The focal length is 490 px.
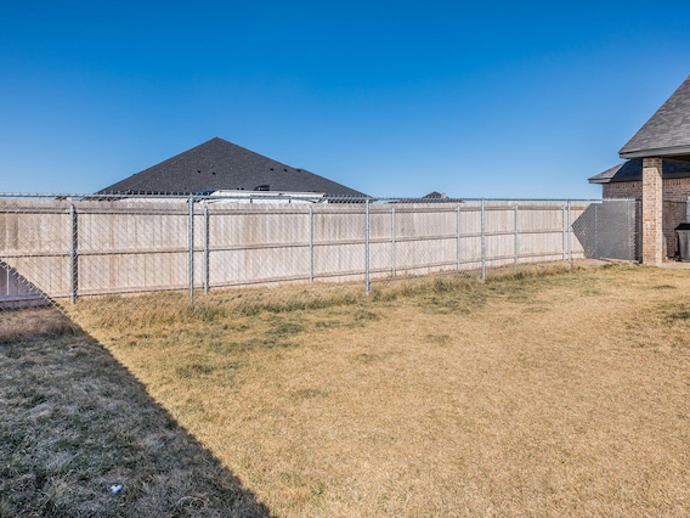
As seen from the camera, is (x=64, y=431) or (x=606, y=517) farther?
(x=64, y=431)

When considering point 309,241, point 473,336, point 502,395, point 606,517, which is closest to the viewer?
point 606,517

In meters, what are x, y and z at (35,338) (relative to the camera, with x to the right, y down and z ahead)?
(-4.35, 1.12, 6.90)

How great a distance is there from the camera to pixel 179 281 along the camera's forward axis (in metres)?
10.8

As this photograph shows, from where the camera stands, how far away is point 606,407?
13.9 feet

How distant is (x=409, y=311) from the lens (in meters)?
8.90

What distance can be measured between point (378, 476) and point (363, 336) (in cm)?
396

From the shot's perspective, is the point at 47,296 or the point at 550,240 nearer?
the point at 47,296

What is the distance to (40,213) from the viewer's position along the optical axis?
30.9 ft

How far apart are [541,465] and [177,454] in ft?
8.12

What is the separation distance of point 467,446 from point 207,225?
26.9 feet

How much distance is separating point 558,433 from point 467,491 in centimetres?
120

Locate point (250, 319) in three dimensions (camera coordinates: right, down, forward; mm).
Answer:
(-1625, 1037, 8454)

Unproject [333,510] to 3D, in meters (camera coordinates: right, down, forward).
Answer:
(-0.06, 1.41, 2.75)

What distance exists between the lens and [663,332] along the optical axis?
6.86 metres

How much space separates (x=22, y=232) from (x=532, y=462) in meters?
9.70

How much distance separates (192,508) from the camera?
2752 millimetres

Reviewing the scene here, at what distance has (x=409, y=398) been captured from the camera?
4556 millimetres

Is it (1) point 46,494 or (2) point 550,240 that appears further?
(2) point 550,240

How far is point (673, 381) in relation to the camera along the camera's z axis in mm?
4878

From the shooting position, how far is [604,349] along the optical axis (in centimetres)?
613

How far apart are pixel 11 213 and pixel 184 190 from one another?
822 centimetres

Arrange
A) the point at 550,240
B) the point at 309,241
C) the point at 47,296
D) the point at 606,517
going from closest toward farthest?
the point at 606,517
the point at 47,296
the point at 309,241
the point at 550,240
